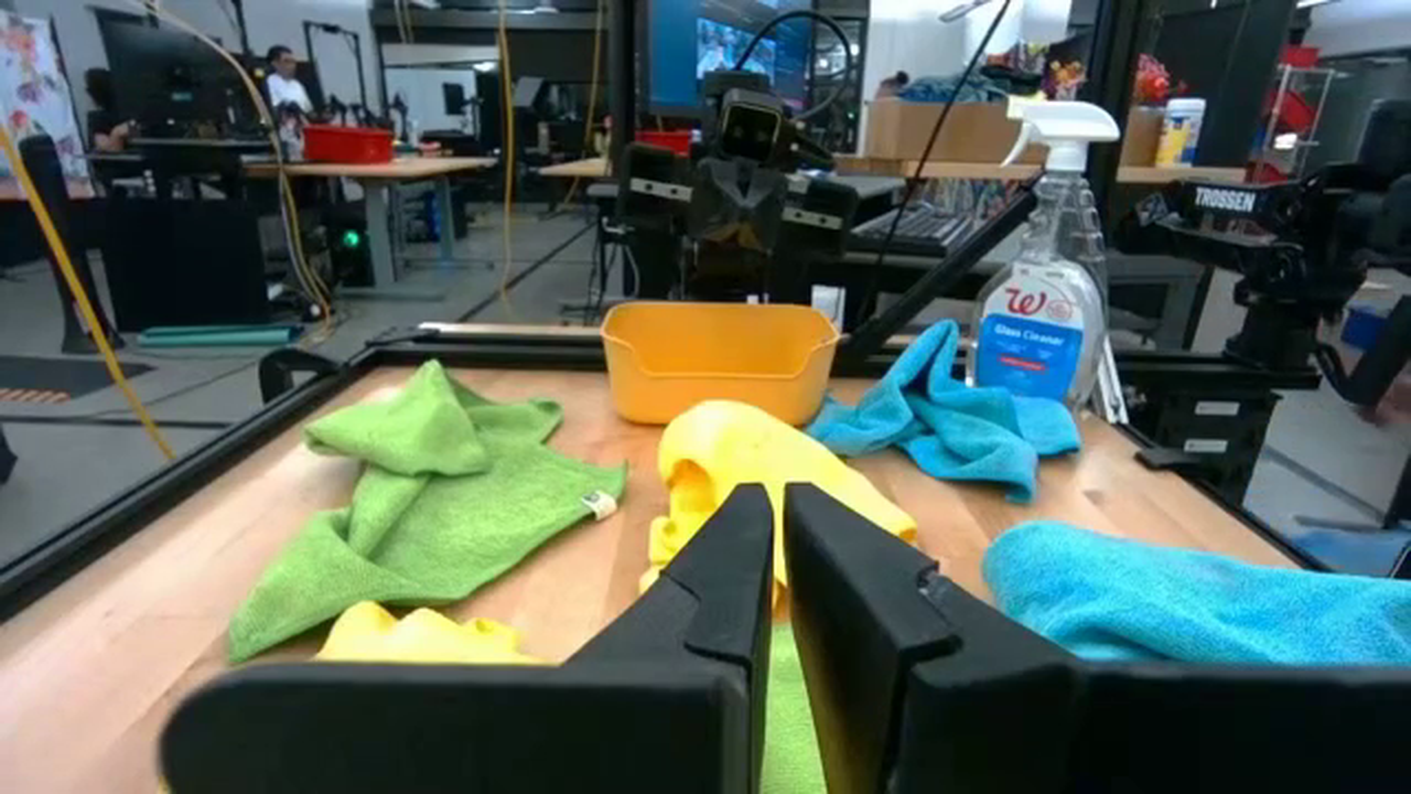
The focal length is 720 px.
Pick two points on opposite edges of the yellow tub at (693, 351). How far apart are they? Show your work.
True span ≈ 19.2 cm
Edge pixels: (606, 361), (829, 365)
Apparent span = √((829 − 606)² + (365 − 361)²) = 223 px
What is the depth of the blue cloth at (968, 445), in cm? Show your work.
True span ≈ 14.8 cm
Edge pixels: (882, 379), (1033, 494)
Apparent span = √((1033 − 882)² + (494 − 379)²) = 190 px
Distance = focal length × true span / apparent span = 720 × 14.8 / 190 = 56.1 cm
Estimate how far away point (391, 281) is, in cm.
490.7
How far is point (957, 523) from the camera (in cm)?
48.5
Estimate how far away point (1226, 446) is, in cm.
78.2
